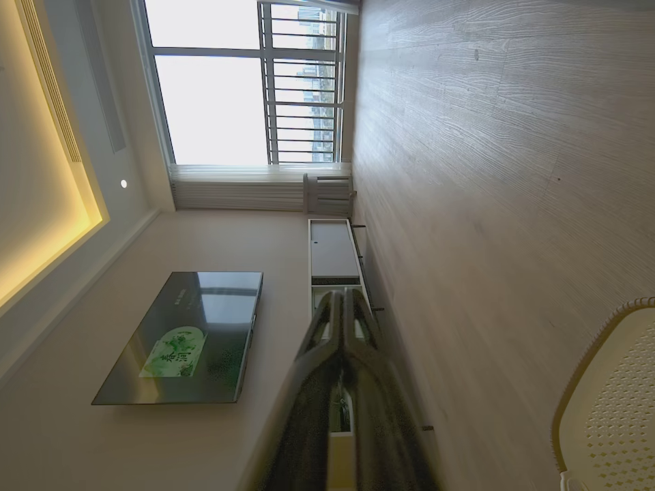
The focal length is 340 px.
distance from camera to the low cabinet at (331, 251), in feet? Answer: Around 7.7 feet.
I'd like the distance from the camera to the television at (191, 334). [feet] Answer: Around 7.1 feet.
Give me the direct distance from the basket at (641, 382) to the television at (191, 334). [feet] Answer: Around 7.2 feet.
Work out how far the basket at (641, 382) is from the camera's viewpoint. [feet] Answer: Around 1.2 feet.
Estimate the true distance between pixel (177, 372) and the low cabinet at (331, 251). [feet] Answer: Around 3.9 feet.
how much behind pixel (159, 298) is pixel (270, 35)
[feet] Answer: Around 3.7 feet.
